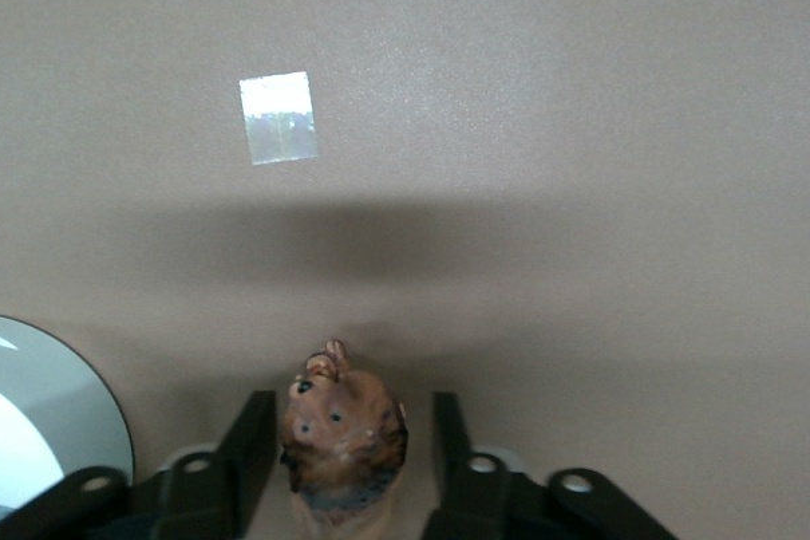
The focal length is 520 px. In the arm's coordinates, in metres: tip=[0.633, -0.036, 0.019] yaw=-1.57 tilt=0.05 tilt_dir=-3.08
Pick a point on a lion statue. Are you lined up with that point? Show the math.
Lion statue: pixel (340, 441)
Spot straight below the gripper: (353, 420)
Error right in the picture ≈ -0.001 m
Error up in the picture ≈ 0.016 m, after correcting for the viewing angle (in raw pixels, the point is below the landing spot)
Picture right, in the arm's axes = (cos(yaw), sin(yaw)) = (cos(-1.57), sin(-1.57)) = (0.001, -1.000)
Picture up, in the arm's axes = (-sin(yaw), cos(yaw)) = (1.000, 0.001)
Move = error right · picture right + error up · picture up = -0.001 · (0.001, -1.000) + 0.016 · (1.000, 0.001) = (0.016, 0.001) m
Target = tip + move = (0.633, -0.036) + (0.016, 0.001) = (0.649, -0.035) m
Distance to move = √(0.016² + 0.001²) = 0.016 m
Lined up (within 0.02 m)? 0.016 < 0.02, so yes
